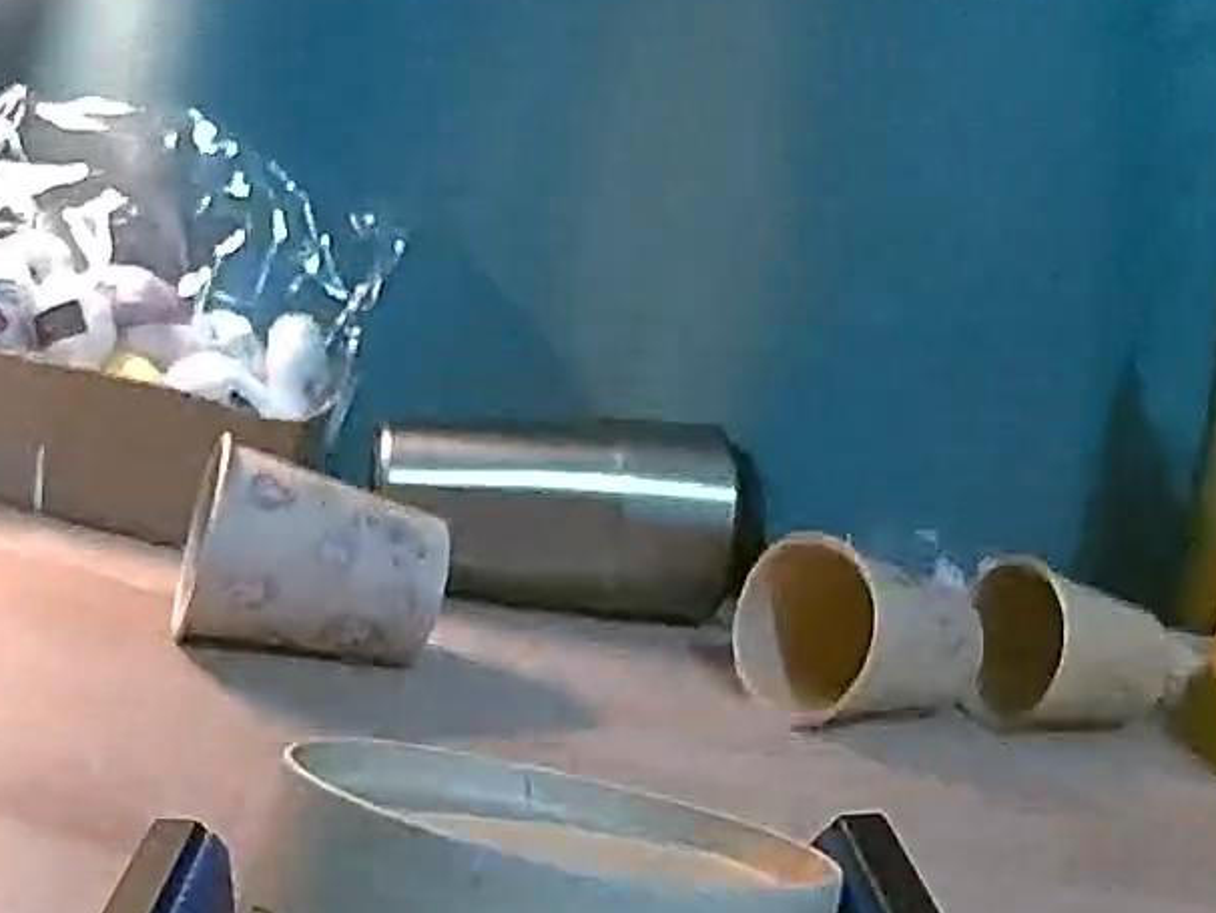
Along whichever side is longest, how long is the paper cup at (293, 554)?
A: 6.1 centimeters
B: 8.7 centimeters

B

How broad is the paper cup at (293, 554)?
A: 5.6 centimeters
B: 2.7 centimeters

A

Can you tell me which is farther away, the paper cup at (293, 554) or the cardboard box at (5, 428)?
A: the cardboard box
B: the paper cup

A

